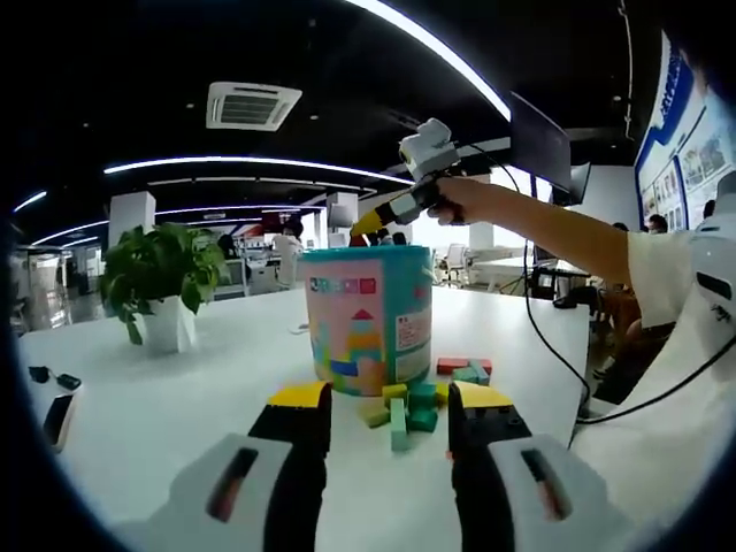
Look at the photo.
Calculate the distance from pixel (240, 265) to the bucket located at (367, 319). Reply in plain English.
I get 2.67 metres.
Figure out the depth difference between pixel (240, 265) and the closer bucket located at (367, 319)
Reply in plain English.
My estimate is 2.12 metres.
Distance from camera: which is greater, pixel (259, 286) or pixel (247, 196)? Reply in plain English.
Looks like pixel (247, 196).
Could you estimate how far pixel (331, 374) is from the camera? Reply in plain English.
It's roughly 0.32 metres from the lens.
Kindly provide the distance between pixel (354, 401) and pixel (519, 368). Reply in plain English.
Roughly 0.28 metres in a straight line.
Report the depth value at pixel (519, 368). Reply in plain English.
It's roughly 0.35 metres from the lens.
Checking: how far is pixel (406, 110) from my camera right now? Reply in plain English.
Roughly 2.87 metres from the viewpoint.
